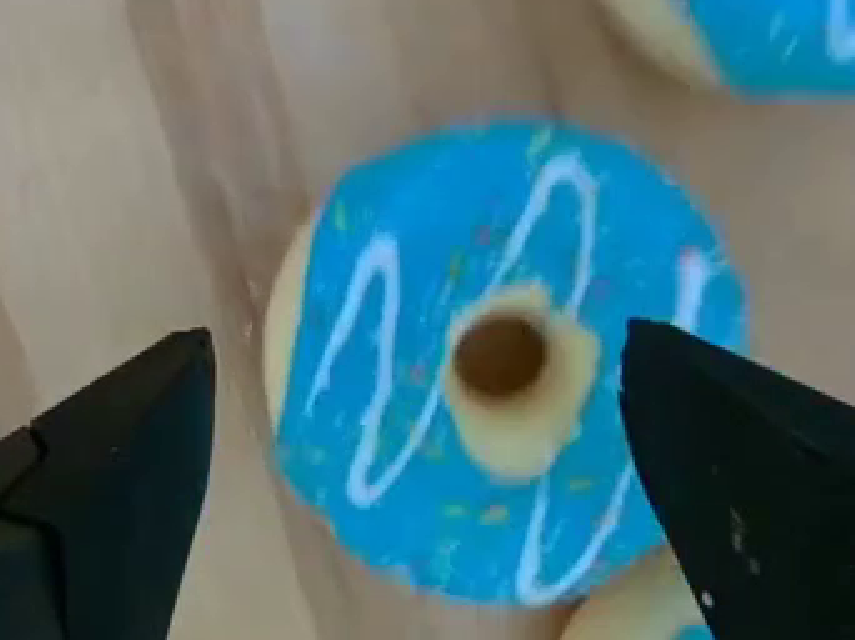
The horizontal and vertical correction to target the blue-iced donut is 17 millimeters right and 19 millimeters down.
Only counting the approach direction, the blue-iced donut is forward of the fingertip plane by 23 millimeters.
